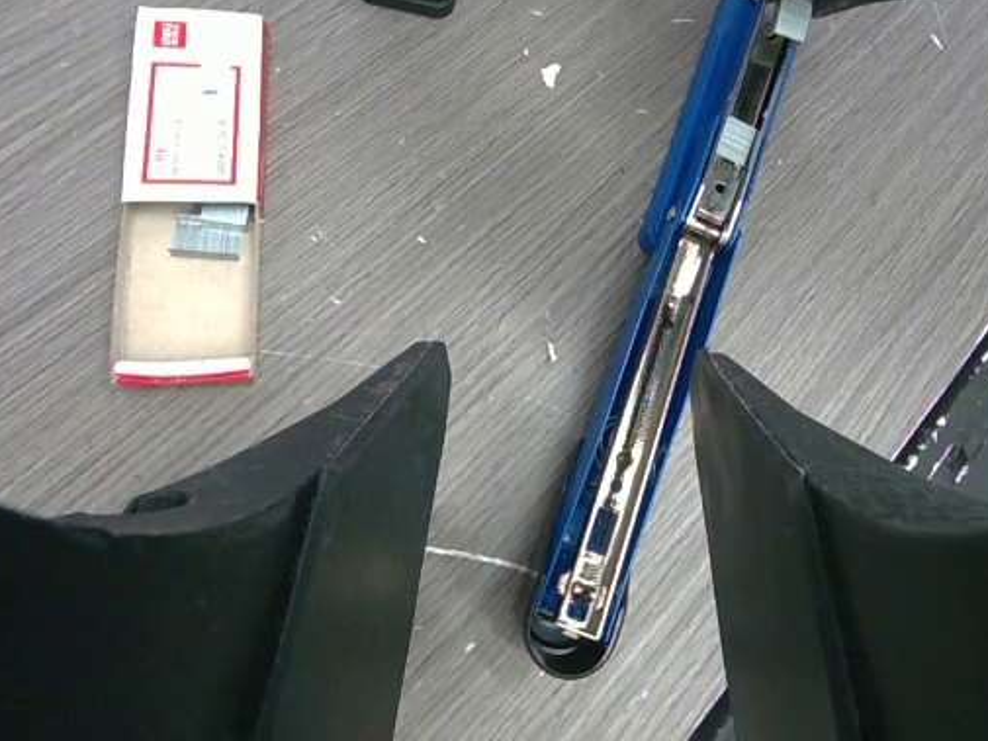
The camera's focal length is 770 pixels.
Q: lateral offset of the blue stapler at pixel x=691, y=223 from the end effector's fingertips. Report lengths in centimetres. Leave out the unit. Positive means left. -4.0
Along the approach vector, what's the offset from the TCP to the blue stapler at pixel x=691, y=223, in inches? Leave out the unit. 3.7
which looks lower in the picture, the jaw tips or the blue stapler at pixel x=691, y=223 the jaw tips
